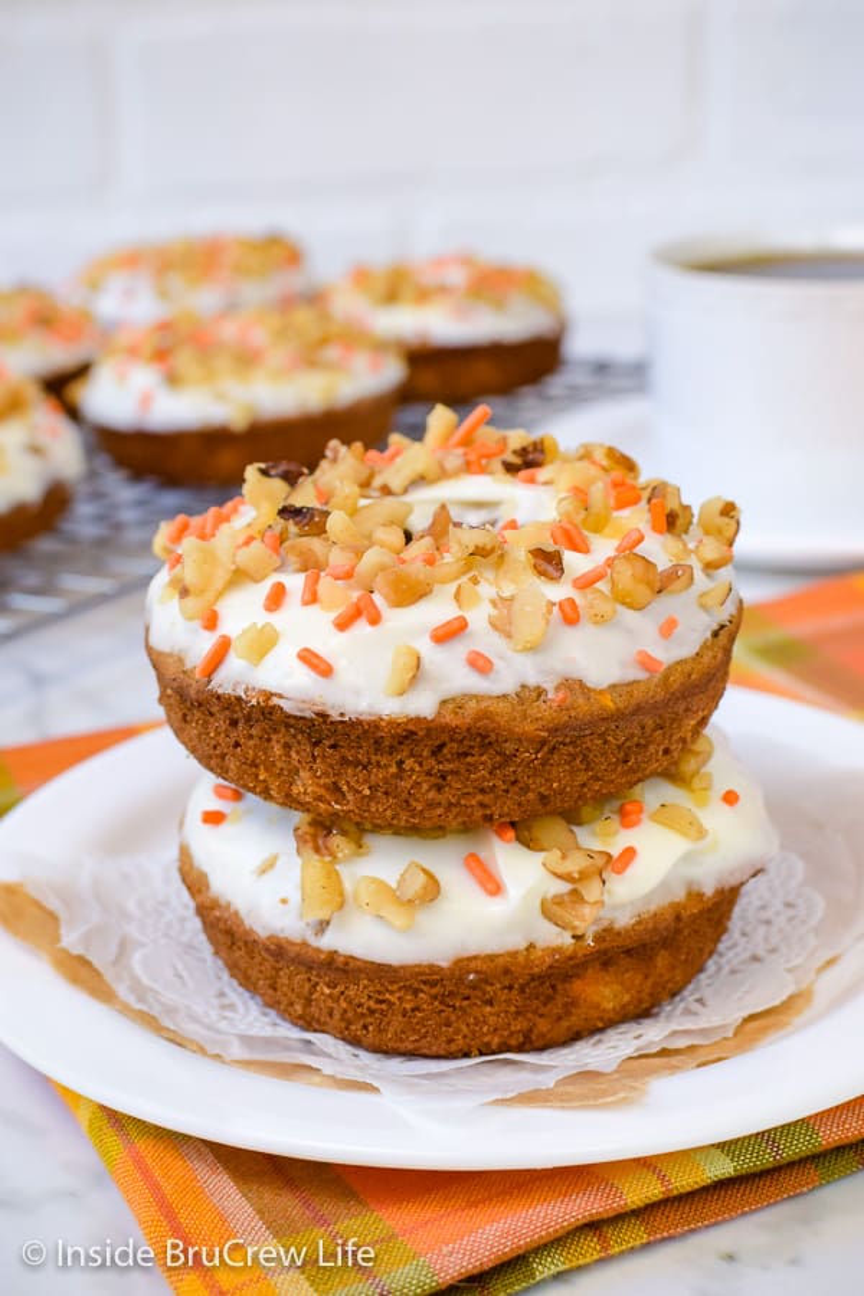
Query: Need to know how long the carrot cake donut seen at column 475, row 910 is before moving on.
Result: 7.6 cm
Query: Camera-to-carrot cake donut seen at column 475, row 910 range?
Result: 31.7 cm
